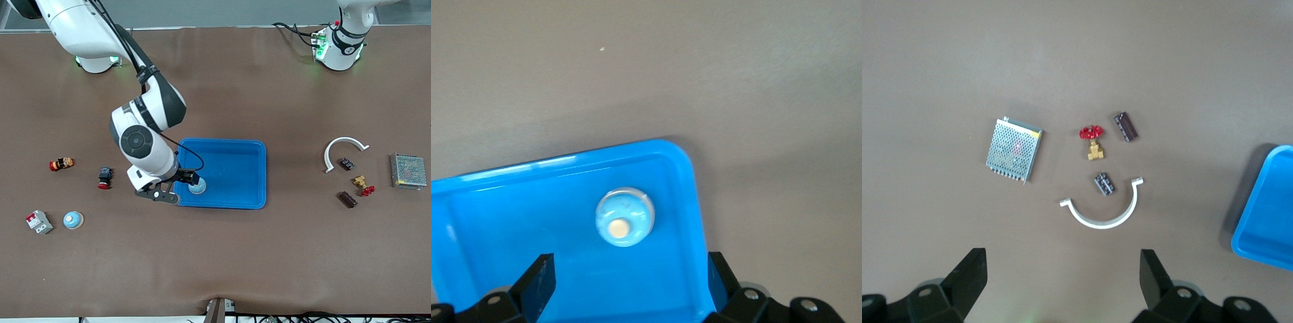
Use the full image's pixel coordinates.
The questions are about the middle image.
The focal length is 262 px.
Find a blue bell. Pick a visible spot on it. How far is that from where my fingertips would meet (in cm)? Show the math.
Where the fingertips would meet: at (630, 257), depth ≈ 16.4 cm
Blue bell: at (624, 217), depth ≈ 26.3 cm
Ahead = object depth - fingertip depth = 26.3 - 16.4 = 9.9 cm
Right of the fingertips ≈ -1.3 cm
Down from the fingertips ≈ -0.5 cm
Straight-line distance = √(ahead² + right² + down²) = √(9.9² + (-1.3)² + (-0.5)²) = 10.0 cm
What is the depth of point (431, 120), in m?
0.307
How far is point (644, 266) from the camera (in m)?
0.312
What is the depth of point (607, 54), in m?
0.274
